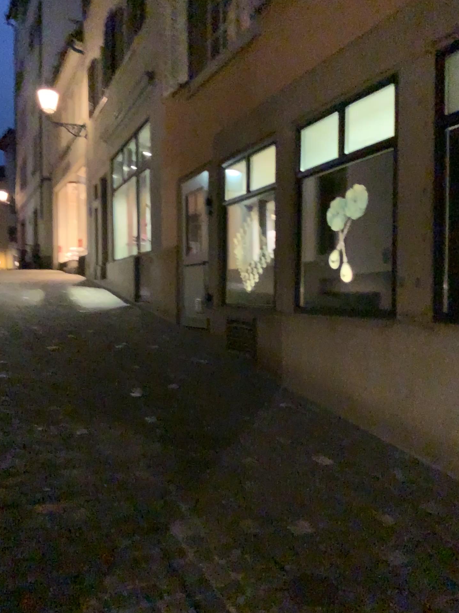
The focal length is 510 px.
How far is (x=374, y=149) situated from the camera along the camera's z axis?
3.49 meters

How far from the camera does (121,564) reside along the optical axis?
2.00 metres

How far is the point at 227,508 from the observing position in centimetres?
245

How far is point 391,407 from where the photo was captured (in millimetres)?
3264

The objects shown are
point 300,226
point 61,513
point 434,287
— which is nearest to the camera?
point 61,513

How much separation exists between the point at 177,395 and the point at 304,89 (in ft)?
8.86

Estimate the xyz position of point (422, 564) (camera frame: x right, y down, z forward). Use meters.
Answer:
(0.79, 1.05, 2.09)

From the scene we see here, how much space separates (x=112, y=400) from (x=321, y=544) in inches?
85.1

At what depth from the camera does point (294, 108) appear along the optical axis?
14.0 ft

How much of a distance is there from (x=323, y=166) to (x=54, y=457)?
2.86 m

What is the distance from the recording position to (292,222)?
4432mm

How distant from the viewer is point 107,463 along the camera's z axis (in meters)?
2.85

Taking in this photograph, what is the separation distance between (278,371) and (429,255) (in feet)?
6.36

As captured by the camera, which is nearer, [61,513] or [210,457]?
[61,513]

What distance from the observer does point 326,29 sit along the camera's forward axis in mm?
3888

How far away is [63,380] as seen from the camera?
13.9 ft

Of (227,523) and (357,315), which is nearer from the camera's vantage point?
(227,523)

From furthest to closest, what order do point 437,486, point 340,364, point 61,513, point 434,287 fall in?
point 340,364
point 434,287
point 437,486
point 61,513

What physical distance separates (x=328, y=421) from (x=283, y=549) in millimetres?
1549

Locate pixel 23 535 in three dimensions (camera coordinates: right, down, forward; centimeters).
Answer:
(-85, 94, 211)

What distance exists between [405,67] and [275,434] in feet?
8.15

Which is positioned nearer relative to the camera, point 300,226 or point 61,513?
point 61,513

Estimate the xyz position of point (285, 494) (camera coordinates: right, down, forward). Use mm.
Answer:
(286, 958, 2608)
